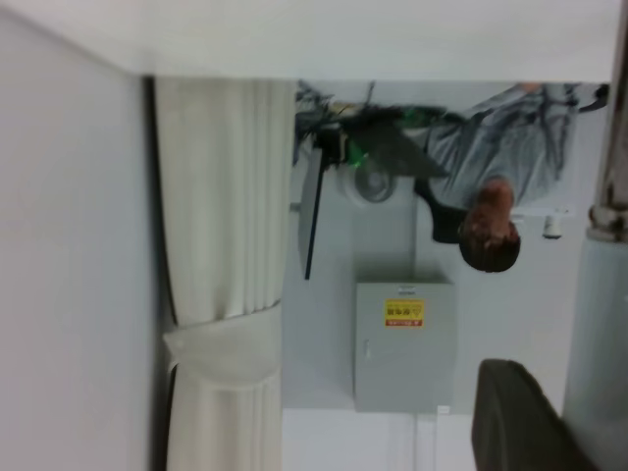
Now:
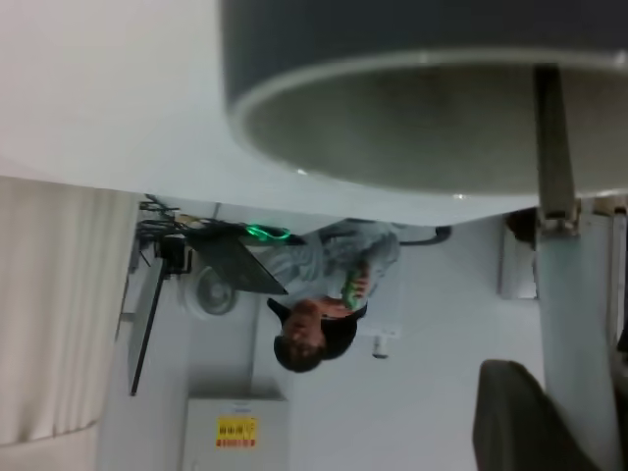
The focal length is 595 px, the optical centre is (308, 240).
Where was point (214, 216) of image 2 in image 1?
[367, 101]
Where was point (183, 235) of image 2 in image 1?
[338, 124]
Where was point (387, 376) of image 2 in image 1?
[561, 255]
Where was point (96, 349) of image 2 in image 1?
[272, 237]
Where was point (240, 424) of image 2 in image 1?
[407, 306]
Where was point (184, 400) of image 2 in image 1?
[352, 284]
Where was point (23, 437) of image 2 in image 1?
[219, 315]
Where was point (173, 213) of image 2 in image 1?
[327, 102]
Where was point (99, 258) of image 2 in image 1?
[265, 150]
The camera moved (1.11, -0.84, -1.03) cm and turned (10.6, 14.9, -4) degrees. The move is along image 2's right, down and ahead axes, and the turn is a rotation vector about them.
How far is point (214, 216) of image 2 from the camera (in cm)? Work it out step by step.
Same point in image 1: (367, 101)
Lens distortion: small
Corrected for the turn = (367, 101) rotated by (-10.6, -14.9, 4) degrees = (217, 212)
Disparity in y = 212 - 216 = -4 px, too small to triangulate
Depth by eye ≈ 137.1 cm
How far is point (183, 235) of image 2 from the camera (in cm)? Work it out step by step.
Same point in image 1: (338, 124)
Lens distortion: small
Corrected for the turn = (338, 124) rotated by (-10.6, -14.9, 4) degrees = (186, 232)
Disparity in x = 186 - 183 = 3 px, too small to triangulate
Depth by eye ≈ 169.9 cm
